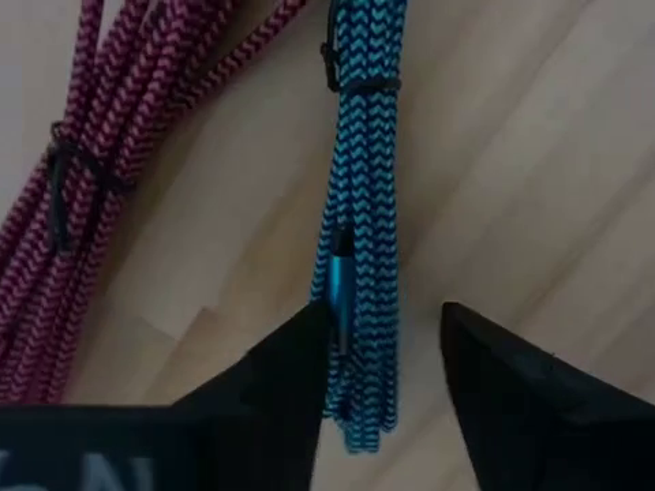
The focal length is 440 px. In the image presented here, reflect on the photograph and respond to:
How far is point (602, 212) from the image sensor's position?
3.99 inches

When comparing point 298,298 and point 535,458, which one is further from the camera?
point 298,298

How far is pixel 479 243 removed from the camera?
0.105m

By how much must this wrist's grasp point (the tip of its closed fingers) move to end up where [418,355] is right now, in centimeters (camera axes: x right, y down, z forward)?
(0.7, 0.8, 0.4)

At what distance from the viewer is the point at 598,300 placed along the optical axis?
0.349 feet

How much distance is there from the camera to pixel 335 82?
96 mm

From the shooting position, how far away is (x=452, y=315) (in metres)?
0.096

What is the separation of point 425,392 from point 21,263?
0.102 meters

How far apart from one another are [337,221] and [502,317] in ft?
0.165

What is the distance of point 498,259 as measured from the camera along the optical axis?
10.6 centimetres

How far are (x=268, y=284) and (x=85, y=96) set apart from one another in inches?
2.22

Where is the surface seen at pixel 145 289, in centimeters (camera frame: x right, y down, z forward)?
(-4.6, 1.1, 11.4)

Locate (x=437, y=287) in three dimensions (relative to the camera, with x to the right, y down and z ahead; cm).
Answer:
(2.7, 1.0, 10.8)

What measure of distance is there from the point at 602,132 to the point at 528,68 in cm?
2.3

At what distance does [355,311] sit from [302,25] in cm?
6.3

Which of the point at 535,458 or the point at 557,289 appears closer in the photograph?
the point at 535,458

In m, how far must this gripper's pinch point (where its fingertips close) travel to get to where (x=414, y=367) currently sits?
0.014

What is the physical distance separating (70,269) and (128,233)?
1.5 cm

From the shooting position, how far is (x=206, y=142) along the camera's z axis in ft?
0.340

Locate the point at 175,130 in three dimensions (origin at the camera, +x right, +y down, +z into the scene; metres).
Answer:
(-0.035, -0.026, 0.103)

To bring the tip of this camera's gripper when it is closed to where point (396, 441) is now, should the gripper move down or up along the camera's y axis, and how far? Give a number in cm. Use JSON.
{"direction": "down", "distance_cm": 3.4}

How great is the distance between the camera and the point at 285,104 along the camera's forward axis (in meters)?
0.100

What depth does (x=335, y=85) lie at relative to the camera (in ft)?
0.315

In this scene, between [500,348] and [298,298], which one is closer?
[500,348]

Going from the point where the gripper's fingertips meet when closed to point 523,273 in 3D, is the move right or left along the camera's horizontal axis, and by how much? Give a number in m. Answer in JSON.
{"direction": "right", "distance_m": 0.032}
